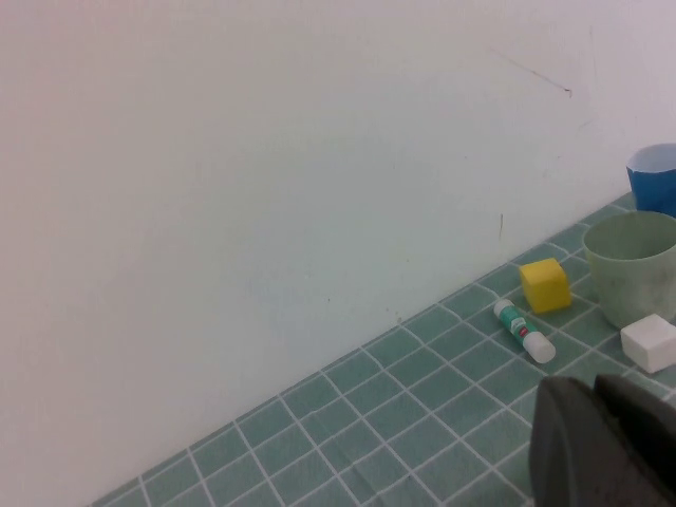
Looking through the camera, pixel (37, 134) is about 482 millimetres away.
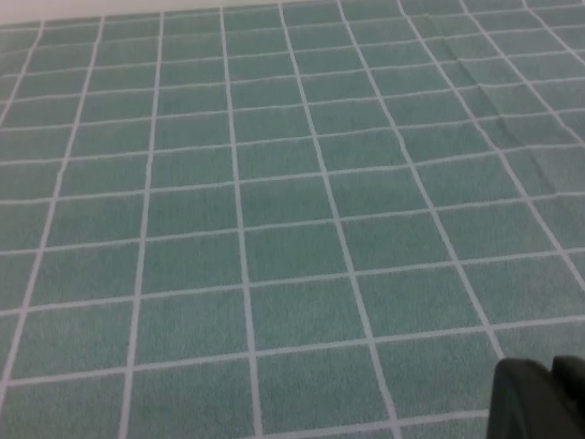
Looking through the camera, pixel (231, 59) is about 493 millimetres away.
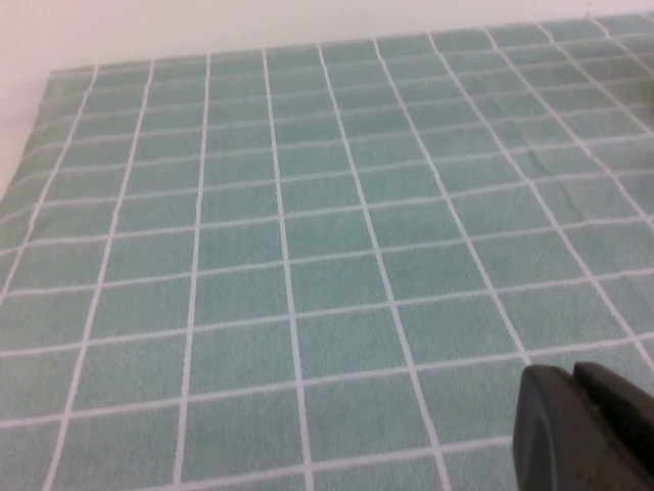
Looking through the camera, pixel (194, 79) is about 534 millimetres away.
